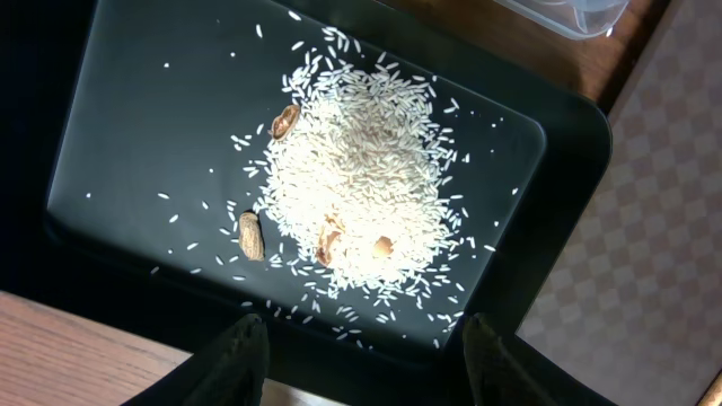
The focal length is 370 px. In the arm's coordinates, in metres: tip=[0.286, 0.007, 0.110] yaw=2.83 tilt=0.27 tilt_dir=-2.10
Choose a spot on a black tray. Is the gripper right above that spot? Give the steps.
Black tray: at (184, 99)
Where the gripper would land: (350, 226)
Offset right in the image ≈ -0.088 m
Offset up in the image ≈ 0.067 m
Image right, in the arm's axes = (cos(yaw), sin(yaw)) = (cos(2.83), sin(2.83)) = (-0.952, 0.307)
Image up, in the arm's axes = (-sin(yaw), cos(yaw)) = (-0.307, -0.952)
Move = offset right × image right + offset up × image up = -0.088 × (-0.952, 0.307) + 0.067 × (-0.307, -0.952) = (0.063, -0.091) m
Target = tip + move = (0.286, 0.007) + (0.063, -0.091) = (0.349, -0.084) m
Distance to move = √(0.063² + (-0.091)²) = 0.111 m
Lined up (within 0.02 m)? 0.111 ≥ 0.02, so no
